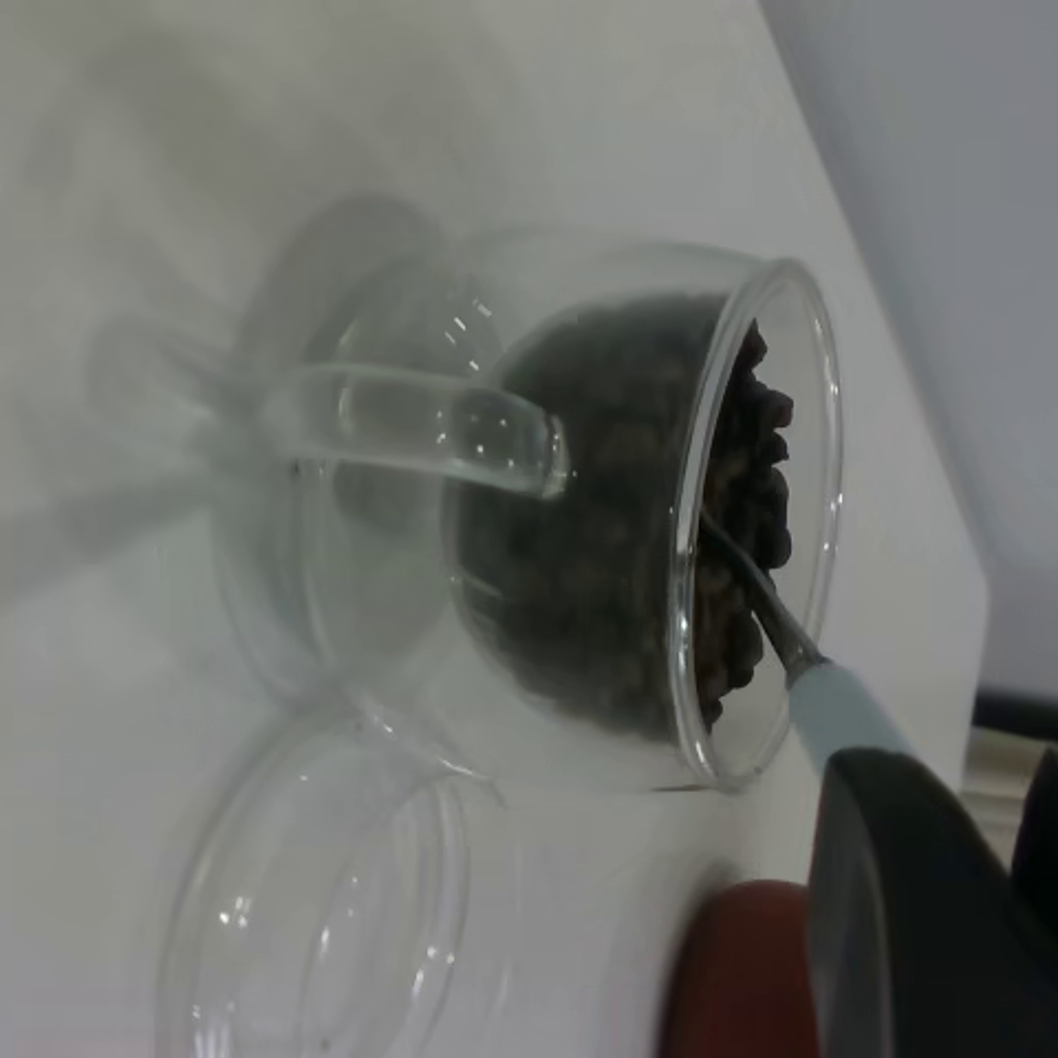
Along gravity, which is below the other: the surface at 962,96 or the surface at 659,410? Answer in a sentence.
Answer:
Of the surface at 962,96 and the surface at 659,410, the surface at 962,96 is lower.
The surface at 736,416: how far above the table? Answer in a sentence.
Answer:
Relative to the table, the height of the surface at 736,416 is 70mm.
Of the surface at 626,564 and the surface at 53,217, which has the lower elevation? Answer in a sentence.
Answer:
Of the surface at 626,564 and the surface at 53,217, the surface at 53,217 is lower.
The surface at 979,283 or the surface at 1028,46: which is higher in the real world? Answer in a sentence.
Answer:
The one that's higher is the surface at 1028,46.
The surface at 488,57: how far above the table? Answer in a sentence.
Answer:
Measured up from the table, the surface at 488,57 is at 0mm.
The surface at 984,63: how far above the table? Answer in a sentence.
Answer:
Relative to the table, the height of the surface at 984,63 is 53mm.
